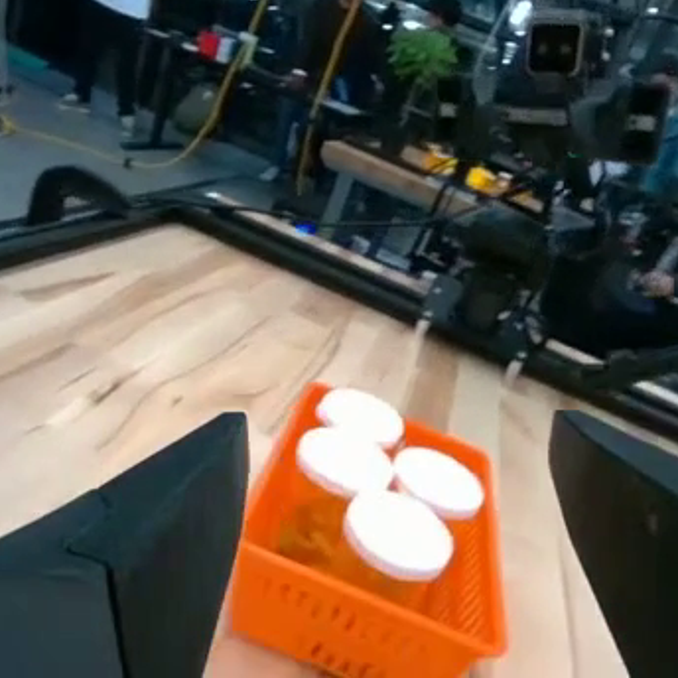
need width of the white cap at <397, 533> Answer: 4.4 centimetres
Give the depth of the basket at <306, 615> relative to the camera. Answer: 24.5 centimetres
